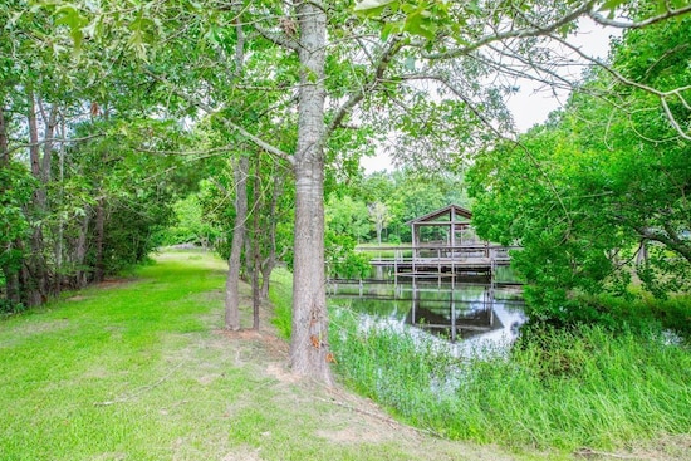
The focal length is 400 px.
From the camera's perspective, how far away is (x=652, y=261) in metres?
9.45

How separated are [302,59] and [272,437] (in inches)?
156

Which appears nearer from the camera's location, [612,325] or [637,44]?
[637,44]

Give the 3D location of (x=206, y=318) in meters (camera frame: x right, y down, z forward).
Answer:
(-2.76, 1.75, 7.69)

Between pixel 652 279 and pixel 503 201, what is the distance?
13.0ft

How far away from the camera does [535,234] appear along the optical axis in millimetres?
9849

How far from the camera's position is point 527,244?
10316 millimetres

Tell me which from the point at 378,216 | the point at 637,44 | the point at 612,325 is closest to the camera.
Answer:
the point at 637,44

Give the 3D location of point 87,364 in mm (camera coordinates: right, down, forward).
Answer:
(-3214, 1673, 4736)

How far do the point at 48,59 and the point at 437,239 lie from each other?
156ft

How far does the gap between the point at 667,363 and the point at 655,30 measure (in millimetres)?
5032

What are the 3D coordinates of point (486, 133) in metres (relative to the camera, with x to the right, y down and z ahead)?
(1.73, -1.18, 5.00)

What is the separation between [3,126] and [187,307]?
17.9 ft

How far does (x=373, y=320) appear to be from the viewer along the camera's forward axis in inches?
384

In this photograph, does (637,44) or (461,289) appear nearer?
(637,44)

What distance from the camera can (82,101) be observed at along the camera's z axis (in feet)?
29.1

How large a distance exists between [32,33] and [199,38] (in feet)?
5.64

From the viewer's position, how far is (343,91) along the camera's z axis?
13.2 feet

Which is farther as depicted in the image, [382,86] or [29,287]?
[29,287]

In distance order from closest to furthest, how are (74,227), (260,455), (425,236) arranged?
1. (260,455)
2. (74,227)
3. (425,236)

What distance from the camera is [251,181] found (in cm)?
857

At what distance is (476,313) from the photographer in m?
15.0

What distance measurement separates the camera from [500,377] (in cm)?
574
